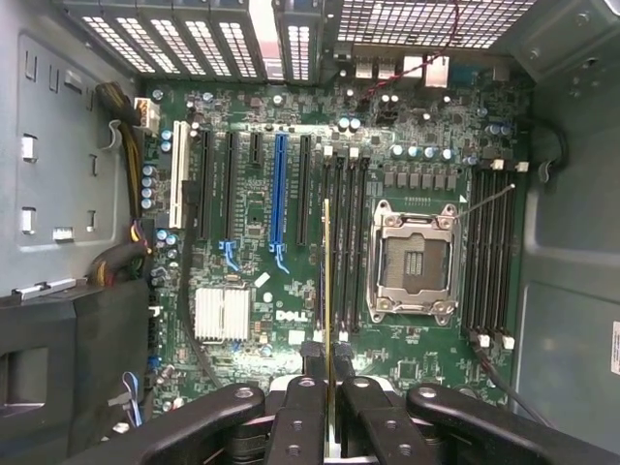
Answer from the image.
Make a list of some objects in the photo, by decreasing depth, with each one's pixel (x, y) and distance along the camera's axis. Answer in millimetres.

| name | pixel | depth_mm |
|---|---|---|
| silver CPU socket | [412, 269] | 319 |
| black PCIe slot | [344, 315] | 319 |
| green computer motherboard | [295, 179] | 319 |
| black PCIe slot | [303, 196] | 317 |
| black RAM slot | [229, 193] | 317 |
| white heatsink | [222, 314] | 317 |
| black RAM slot | [257, 156] | 313 |
| black PCIe slot | [206, 176] | 312 |
| black PCIe slot | [339, 161] | 312 |
| blue PCIe slot | [276, 246] | 310 |
| white PCI slot | [181, 129] | 304 |
| black cable | [191, 194] | 300 |
| black cable | [484, 361] | 300 |
| black cable | [557, 164] | 288 |

